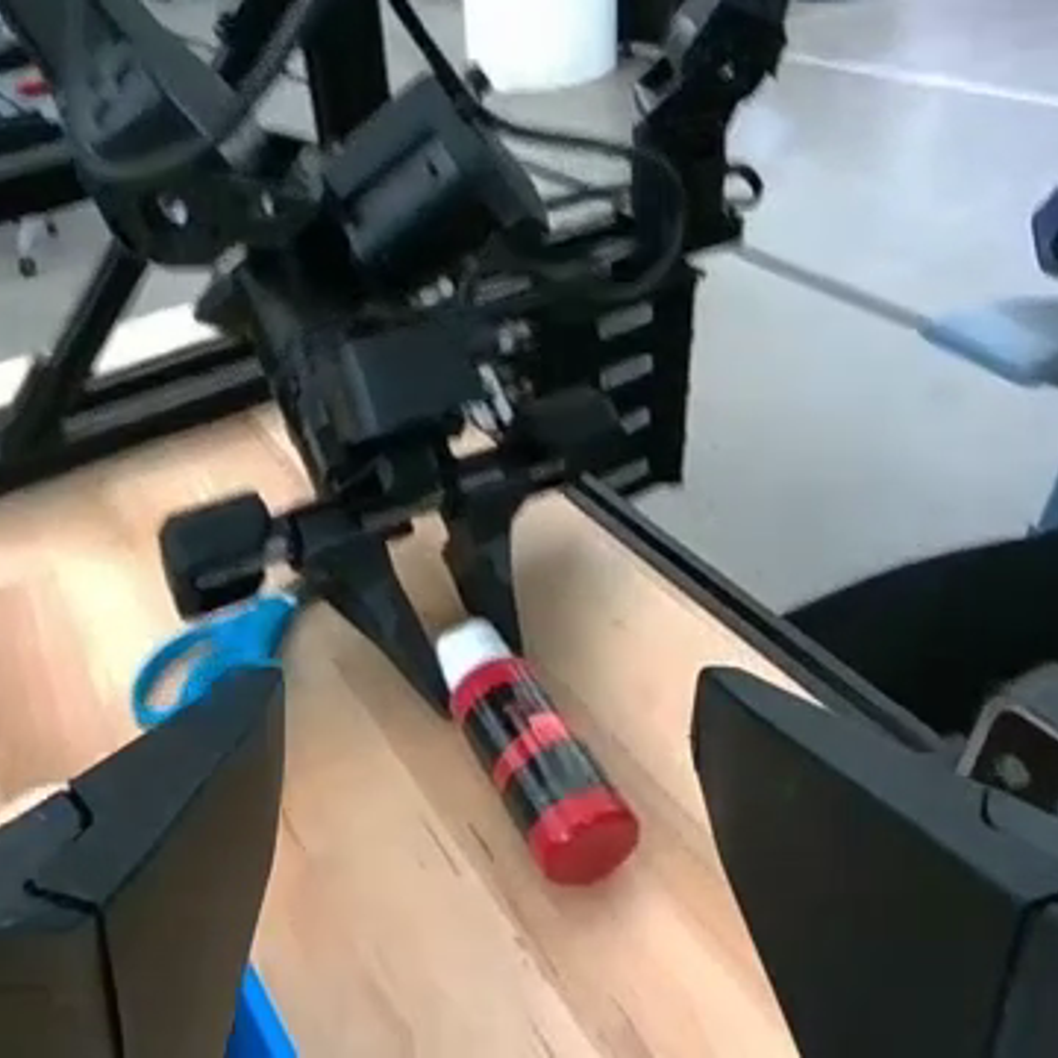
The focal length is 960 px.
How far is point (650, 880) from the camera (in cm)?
29.7
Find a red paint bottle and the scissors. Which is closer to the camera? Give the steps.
Red paint bottle: at (580, 824), depth ≈ 28.3 cm
Scissors: at (233, 642), depth ≈ 39.7 cm
Depths: 28.3 < 39.7
Closer to the camera: red paint bottle
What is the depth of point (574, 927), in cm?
28.7
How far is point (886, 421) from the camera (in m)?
1.931
